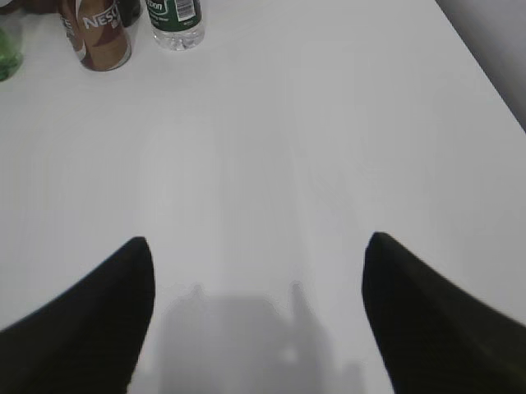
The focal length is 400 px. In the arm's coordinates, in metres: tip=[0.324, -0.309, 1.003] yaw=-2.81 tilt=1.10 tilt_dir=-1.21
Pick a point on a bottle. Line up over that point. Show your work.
Bottle: pixel (177, 25)
Where the gripper would land: (270, 363)
Error right in the image: about -0.067 m
Error up in the image: about 0.248 m
Image right, in the arm's axes = (cos(yaw), sin(yaw)) = (cos(-2.81), sin(-2.81)) = (-0.946, -0.326)
Image up, in the arm's axes = (-sin(yaw), cos(yaw)) = (0.326, -0.946)
Move = error right * image right + error up * image up = -0.067 * (-0.946, -0.326) + 0.248 * (0.326, -0.946) = (0.144, -0.213) m
Goal = tip + move = (0.324, -0.309) + (0.144, -0.213) = (0.468, -0.522) m
Length of the move = sqrt(0.144^2 + (-0.213)^2) = 0.257 m
Lined up already (within 0.02 m)? 0.257 >= 0.02, so no
